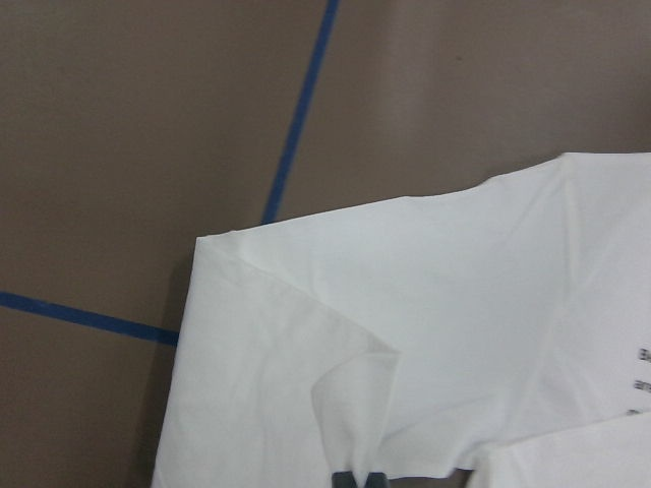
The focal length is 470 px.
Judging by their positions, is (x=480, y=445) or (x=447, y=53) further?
(x=447, y=53)

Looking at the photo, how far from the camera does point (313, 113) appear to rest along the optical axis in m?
0.392

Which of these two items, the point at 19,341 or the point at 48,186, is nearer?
the point at 19,341

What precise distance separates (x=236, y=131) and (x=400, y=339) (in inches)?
8.19

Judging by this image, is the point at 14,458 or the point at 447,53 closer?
the point at 14,458

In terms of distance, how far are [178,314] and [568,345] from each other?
0.299 m

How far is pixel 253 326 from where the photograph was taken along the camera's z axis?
347 millimetres

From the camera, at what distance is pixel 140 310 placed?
342 millimetres

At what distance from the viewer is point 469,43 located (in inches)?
16.70

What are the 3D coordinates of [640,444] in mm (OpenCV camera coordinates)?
(242, 153, 362)

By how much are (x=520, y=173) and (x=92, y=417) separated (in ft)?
1.240

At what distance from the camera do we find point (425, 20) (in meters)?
0.424

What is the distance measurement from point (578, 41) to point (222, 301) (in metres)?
0.399

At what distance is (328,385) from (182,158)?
244 millimetres

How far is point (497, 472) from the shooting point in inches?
13.55

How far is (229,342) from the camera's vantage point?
0.342m

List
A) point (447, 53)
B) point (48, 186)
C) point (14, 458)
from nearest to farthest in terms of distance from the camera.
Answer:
point (14, 458)
point (48, 186)
point (447, 53)

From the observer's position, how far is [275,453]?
1.091 ft

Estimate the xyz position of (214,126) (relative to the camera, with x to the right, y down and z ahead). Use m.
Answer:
(-0.090, -0.096, 0.379)

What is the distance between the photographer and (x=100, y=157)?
36.3cm

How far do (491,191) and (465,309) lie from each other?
102 mm

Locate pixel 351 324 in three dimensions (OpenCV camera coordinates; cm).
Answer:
(1.9, 5.8, 35.4)

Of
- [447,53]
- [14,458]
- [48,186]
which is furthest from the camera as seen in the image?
[447,53]
